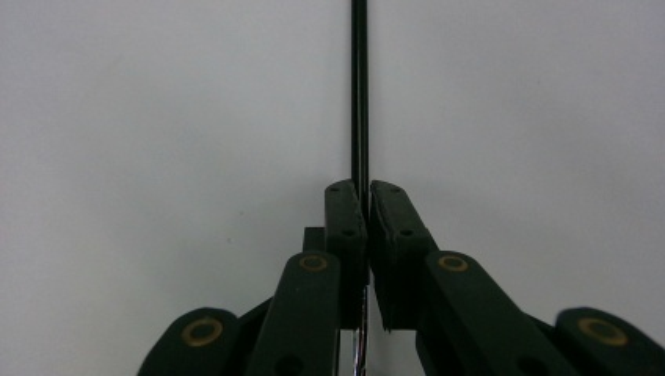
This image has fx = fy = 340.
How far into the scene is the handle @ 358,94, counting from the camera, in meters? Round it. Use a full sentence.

From where the picture was taken, the handle @ 358,94 is about 0.12 m away.

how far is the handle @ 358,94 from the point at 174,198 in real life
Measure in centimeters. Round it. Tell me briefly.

Straight-line distance, the point at 174,198 to the handle @ 358,94: 7 cm.

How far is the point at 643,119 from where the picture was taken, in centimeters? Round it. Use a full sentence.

Seen from the camera, the point at 643,119 lies at a depth of 12 cm.

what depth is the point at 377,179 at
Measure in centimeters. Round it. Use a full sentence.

Looking through the camera, the point at 377,179 is about 11 cm away.

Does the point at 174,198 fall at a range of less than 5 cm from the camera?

no

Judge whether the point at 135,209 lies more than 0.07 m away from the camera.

yes

